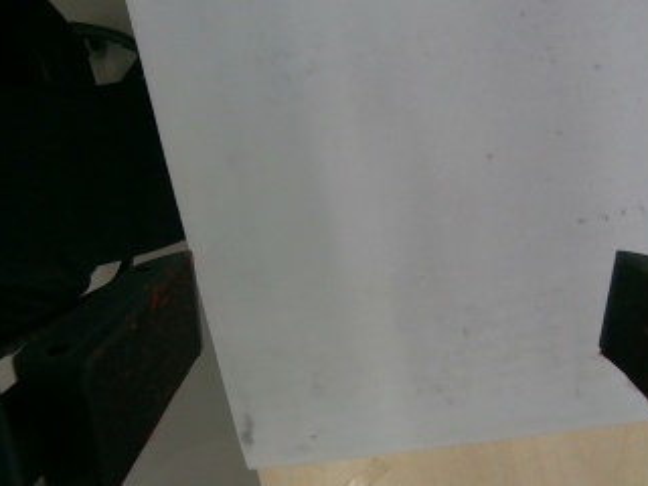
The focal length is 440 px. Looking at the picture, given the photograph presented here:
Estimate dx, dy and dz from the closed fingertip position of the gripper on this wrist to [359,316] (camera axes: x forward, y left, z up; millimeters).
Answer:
(169, -5, -41)

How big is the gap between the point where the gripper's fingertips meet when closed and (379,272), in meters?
0.164

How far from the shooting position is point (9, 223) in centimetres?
47.3

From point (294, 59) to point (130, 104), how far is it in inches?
12.15

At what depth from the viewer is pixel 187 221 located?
28.7 cm

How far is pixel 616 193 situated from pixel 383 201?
0.453 ft

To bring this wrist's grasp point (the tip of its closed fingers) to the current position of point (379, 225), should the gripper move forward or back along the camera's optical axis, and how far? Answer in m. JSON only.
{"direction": "forward", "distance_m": 0.158}

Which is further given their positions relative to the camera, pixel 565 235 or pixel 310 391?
pixel 310 391

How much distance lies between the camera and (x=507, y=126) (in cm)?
25.0

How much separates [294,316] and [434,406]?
10.8 centimetres

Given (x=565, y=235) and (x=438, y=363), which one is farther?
(x=438, y=363)

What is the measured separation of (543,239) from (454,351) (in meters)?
0.088

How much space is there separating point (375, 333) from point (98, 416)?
22.9 cm

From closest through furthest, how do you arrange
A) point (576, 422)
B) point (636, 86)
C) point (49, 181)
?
point (636, 86), point (576, 422), point (49, 181)

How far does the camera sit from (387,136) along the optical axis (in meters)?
0.261

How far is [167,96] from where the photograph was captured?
0.277m

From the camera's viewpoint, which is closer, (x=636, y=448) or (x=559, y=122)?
(x=559, y=122)

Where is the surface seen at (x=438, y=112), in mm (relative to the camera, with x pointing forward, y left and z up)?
(255, -68, 77)

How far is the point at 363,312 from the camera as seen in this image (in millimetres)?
279

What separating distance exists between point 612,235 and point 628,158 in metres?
0.046

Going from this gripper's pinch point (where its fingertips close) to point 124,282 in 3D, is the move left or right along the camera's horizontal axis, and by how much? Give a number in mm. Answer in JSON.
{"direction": "left", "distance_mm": 53}

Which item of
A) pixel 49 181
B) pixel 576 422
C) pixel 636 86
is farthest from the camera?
pixel 49 181

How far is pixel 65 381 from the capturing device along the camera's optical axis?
59mm

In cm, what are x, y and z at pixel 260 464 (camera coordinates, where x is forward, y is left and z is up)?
(30.7, 4.3, -15.3)

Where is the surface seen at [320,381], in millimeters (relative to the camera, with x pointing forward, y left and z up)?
(291, 1, -91)

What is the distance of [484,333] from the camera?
0.270 metres

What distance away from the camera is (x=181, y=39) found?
0.271 metres
